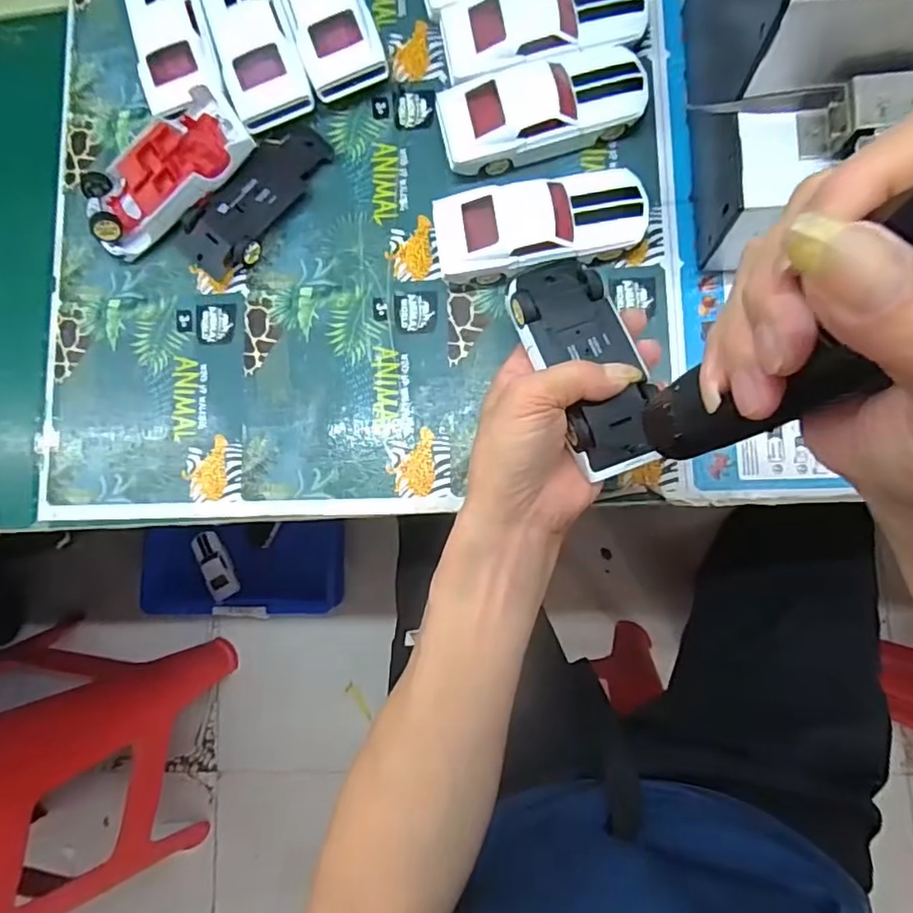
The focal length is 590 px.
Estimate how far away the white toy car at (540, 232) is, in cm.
36.8
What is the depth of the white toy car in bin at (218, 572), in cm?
110.3
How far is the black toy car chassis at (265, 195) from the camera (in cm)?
39.9
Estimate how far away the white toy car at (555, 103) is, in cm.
37.2
